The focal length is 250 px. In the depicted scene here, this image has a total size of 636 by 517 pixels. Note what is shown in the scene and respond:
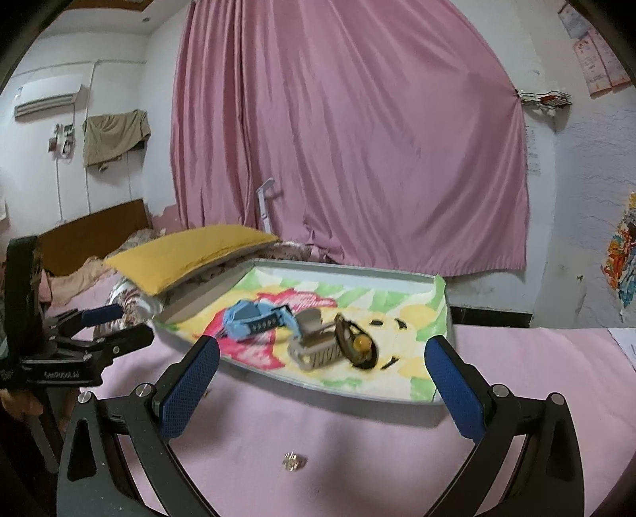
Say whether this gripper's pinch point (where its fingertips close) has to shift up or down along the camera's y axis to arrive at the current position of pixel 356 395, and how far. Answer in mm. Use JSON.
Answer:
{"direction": "down", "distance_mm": 55}

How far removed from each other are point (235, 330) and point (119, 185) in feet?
8.576

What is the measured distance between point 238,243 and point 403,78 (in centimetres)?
112.0

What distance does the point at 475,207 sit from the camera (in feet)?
3.360

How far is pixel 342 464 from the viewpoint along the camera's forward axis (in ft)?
0.448

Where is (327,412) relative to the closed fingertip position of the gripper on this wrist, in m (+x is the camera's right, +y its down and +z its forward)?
(0.005, 0.087, 0.054)

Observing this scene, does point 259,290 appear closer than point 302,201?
Yes

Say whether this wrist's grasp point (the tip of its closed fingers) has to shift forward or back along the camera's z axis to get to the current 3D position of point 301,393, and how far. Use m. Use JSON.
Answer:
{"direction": "forward", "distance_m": 0.054}

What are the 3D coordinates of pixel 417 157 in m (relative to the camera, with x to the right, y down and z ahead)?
(0.486, -0.553, 1.055)

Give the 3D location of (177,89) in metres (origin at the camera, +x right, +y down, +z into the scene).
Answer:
(-1.135, -1.431, 1.301)

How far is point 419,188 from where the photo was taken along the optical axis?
44.03 inches

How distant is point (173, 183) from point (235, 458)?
2.136 meters

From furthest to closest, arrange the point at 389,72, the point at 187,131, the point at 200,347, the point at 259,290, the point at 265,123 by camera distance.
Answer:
1. the point at 187,131
2. the point at 265,123
3. the point at 389,72
4. the point at 259,290
5. the point at 200,347

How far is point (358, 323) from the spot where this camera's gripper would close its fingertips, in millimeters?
182

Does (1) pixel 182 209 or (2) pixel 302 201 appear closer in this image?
(2) pixel 302 201

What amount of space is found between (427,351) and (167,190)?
243.1 cm

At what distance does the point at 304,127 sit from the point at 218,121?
63.6cm

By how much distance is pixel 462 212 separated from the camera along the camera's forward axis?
3.487 ft

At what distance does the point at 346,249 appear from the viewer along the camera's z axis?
1.428 m

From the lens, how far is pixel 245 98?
1209mm

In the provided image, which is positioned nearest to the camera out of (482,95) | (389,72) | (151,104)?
(482,95)

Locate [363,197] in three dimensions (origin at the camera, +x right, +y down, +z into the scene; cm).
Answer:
(23.7, -38.7, 126.9)

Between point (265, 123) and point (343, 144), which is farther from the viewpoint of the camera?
point (265, 123)

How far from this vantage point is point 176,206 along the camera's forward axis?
1.895 meters

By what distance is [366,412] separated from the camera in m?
0.166

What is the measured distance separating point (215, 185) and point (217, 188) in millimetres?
33

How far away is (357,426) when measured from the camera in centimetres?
16.9
